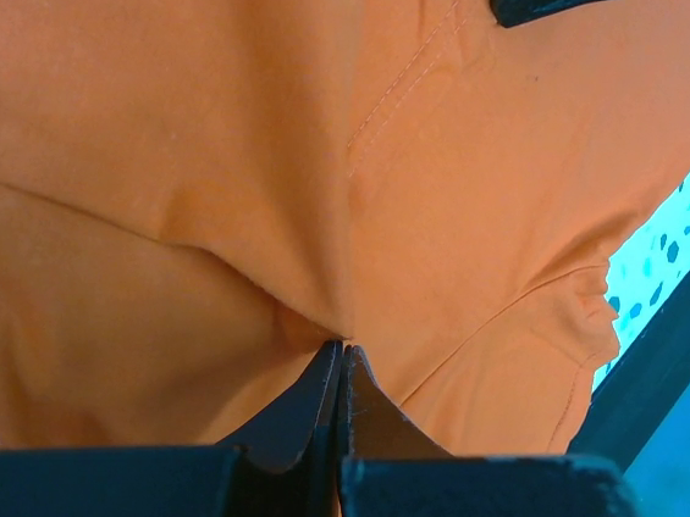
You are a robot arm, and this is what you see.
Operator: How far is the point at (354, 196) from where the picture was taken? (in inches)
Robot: ~6.5 in
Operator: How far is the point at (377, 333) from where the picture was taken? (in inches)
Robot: ~7.4 in
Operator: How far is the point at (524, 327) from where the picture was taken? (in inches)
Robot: ~9.5 in
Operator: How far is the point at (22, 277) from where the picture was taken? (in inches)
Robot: ~4.7 in
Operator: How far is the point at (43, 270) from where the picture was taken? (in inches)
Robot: ~4.8 in
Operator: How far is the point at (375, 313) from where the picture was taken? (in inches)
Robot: ~7.3 in
